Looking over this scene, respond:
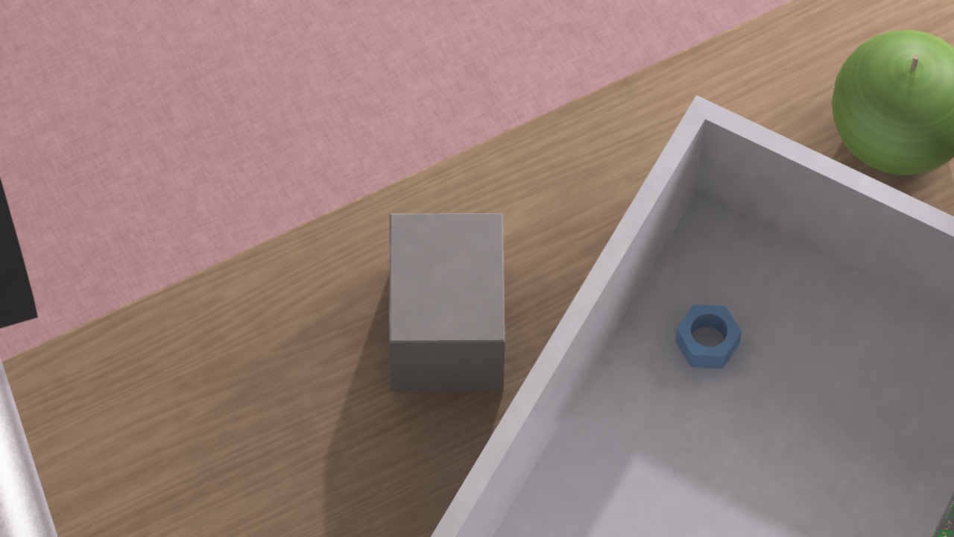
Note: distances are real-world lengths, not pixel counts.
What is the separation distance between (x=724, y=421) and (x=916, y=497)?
0.09 m

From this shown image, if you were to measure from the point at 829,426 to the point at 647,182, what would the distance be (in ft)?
0.46

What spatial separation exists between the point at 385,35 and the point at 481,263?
122.7cm

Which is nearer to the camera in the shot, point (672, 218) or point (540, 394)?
point (540, 394)

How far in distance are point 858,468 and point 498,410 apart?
165 millimetres

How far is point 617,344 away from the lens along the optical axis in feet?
5.05

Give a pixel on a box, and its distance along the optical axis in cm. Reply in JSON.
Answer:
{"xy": [446, 302], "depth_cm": 149.2}

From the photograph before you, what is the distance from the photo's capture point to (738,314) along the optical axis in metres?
1.55

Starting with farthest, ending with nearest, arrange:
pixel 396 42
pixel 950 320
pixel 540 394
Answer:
1. pixel 396 42
2. pixel 950 320
3. pixel 540 394

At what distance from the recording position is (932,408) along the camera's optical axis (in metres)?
1.52

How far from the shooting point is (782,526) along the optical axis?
58.96 inches

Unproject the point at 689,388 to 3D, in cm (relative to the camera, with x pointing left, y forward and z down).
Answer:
(-9.7, 152.8, 5.5)

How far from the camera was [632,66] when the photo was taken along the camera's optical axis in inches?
106.26

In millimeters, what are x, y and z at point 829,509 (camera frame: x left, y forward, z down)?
(-159, 1502, 108)

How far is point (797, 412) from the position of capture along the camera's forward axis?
152.3cm

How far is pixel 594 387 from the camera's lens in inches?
60.18

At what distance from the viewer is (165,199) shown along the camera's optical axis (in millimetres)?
2641
